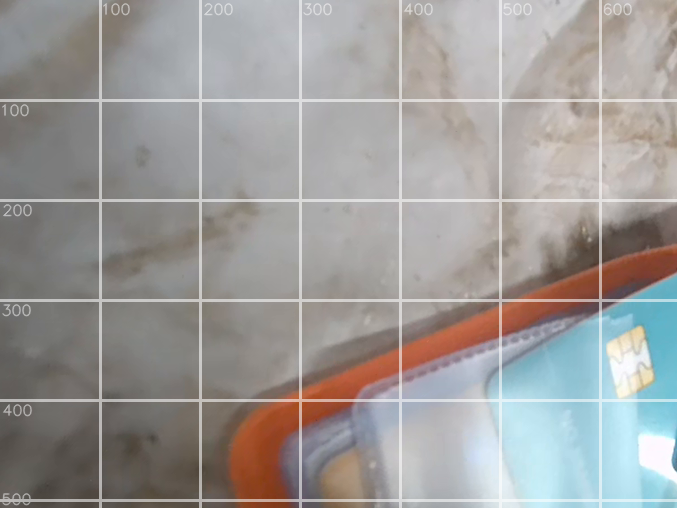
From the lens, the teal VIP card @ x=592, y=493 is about 97 millimeters away.
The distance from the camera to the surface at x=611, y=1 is 105 millimeters.
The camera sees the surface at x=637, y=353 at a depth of 97 millimeters.
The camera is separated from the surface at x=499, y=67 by 96 millimeters.
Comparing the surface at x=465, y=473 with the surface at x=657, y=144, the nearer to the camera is the surface at x=465, y=473.
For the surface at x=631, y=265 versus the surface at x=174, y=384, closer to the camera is the surface at x=174, y=384.
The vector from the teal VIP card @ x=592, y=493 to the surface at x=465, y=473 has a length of 27 millimeters.
